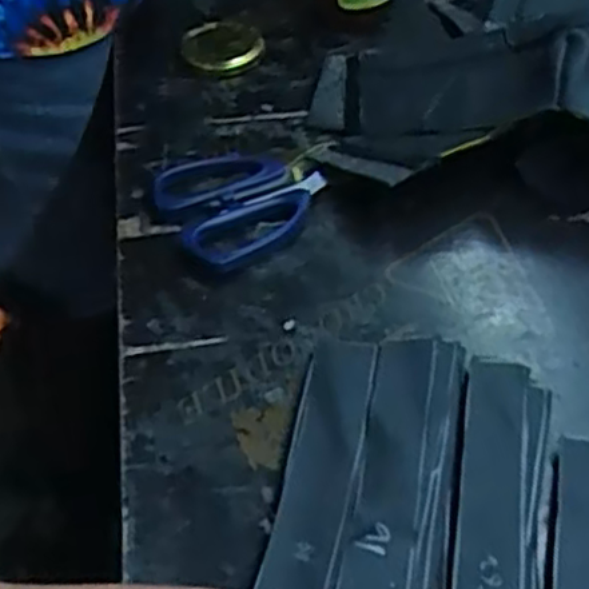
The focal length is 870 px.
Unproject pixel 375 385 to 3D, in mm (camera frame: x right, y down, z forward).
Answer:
(37, 41, 398)

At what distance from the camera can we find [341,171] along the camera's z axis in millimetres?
493

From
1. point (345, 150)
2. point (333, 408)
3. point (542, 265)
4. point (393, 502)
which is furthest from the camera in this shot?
point (345, 150)

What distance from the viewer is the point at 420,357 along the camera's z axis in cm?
41.0

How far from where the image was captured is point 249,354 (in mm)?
429

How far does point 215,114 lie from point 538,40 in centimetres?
20.4

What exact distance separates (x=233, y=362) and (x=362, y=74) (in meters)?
0.222

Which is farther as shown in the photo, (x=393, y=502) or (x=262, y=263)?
(x=262, y=263)

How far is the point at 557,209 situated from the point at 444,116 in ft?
0.274

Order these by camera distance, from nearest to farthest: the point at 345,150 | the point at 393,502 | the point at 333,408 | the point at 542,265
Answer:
1. the point at 393,502
2. the point at 333,408
3. the point at 542,265
4. the point at 345,150

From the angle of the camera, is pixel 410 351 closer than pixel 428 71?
Yes

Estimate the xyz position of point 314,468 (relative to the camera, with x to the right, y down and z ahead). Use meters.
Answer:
(0.009, 0.073, 0.376)

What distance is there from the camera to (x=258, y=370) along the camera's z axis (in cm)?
42.2

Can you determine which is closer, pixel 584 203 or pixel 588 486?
pixel 588 486

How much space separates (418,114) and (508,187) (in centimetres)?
6.9

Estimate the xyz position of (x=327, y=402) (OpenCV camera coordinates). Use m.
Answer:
(0.015, 0.049, 0.402)

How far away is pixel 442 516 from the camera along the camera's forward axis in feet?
1.182

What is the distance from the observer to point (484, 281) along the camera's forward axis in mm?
455

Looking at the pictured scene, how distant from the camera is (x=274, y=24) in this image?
2.050 ft

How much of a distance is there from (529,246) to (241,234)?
158mm

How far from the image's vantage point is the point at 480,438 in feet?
1.255

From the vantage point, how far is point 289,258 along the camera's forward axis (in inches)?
18.49

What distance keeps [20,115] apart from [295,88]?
0.651 feet
